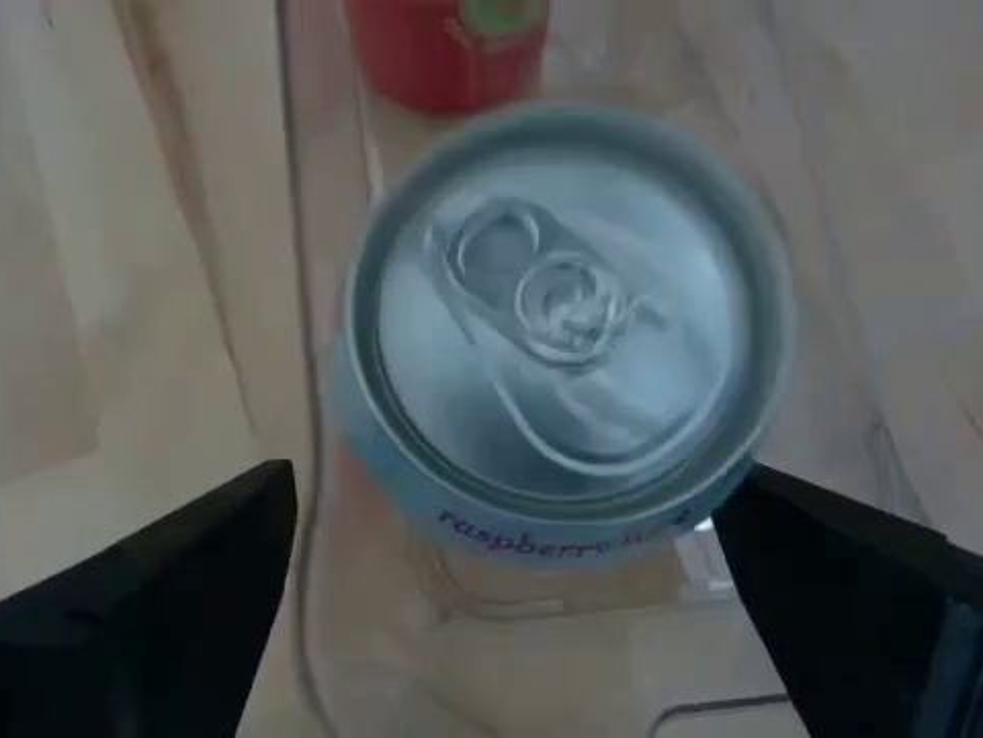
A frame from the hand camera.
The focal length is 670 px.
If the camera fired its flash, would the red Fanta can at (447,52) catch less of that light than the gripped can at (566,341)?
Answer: Yes.
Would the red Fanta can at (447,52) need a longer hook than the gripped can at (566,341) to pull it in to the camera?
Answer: Yes.
